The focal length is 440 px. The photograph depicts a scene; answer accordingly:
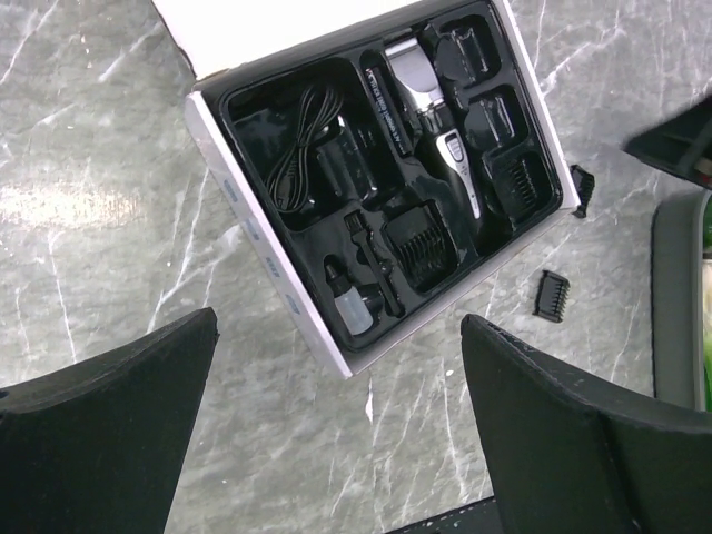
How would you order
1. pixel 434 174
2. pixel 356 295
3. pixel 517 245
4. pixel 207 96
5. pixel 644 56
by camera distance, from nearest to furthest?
pixel 207 96 → pixel 356 295 → pixel 434 174 → pixel 517 245 → pixel 644 56

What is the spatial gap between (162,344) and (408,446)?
331 millimetres

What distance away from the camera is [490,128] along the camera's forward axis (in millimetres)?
366

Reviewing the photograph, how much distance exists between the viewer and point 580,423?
0.07 metres

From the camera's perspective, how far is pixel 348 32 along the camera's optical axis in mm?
301

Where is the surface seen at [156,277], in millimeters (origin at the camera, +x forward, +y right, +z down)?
(299, -137, 5)

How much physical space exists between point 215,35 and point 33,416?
9.56 inches

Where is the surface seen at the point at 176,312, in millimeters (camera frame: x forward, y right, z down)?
(305, -125, 30)

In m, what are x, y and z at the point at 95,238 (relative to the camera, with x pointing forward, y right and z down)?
(0.283, -0.170, -0.020)

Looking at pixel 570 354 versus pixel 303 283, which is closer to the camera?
pixel 303 283

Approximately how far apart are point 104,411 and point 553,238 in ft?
1.54

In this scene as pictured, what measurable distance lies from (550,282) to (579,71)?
241 millimetres

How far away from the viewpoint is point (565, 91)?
47.5 cm

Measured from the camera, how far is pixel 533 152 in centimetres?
37.9

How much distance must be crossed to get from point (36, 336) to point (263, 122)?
20.2 centimetres

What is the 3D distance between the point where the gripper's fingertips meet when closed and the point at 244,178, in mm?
150

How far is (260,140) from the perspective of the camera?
11.96 inches

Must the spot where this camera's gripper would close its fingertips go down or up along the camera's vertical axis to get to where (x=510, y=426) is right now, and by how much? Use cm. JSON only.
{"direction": "down", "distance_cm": 1.9}

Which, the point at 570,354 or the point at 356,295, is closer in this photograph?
the point at 356,295

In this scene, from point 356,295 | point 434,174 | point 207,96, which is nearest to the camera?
point 207,96

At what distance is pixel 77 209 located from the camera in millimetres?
278

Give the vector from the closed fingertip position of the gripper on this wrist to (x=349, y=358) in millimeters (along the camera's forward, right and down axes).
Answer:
(152, 3, 44)

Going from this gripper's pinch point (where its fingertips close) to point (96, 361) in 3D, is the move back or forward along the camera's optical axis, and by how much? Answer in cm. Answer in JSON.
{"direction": "back", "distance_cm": 5.2}

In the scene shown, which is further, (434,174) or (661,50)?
(661,50)

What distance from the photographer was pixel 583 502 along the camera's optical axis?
72mm

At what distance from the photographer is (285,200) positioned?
0.966ft

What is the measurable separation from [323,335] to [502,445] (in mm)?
189
